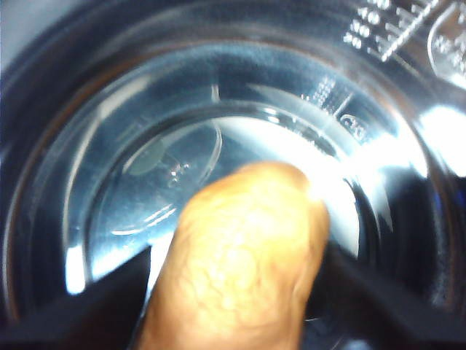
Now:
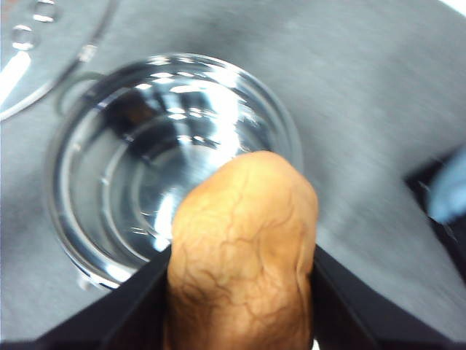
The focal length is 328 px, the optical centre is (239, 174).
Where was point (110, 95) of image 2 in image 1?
out of view
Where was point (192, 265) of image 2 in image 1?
moved
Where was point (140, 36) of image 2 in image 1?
out of view
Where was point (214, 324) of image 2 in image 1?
moved
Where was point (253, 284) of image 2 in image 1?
moved
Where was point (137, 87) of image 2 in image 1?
out of view
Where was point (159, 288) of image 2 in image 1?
on the gripper
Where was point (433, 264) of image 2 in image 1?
out of view
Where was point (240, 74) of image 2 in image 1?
out of view
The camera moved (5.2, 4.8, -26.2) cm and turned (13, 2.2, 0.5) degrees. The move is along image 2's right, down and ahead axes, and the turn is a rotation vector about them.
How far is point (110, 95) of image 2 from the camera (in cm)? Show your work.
Match in image 1: out of view, so can't triangulate
Depth ≈ 34.0 cm
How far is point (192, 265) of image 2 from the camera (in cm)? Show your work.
Match in image 1: it moved, so can't triangulate
Depth ≈ 8.7 cm
